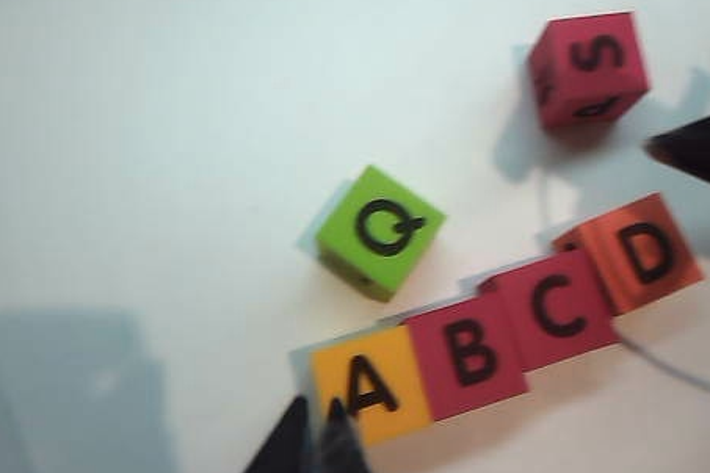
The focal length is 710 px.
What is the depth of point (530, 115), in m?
0.45
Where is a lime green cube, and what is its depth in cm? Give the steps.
Position in the image: (380, 231)
Edges: (335, 202), (417, 259)
Size in the image = √((417 − 335)² + (259 − 202)²) = 100 px
True size ≈ 5.3 cm
Distance = focal length × true size ÷ size in the image = 710 × 5.3 ÷ 100 = 37.6 cm
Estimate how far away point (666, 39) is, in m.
0.47
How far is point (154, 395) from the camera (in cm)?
38.8
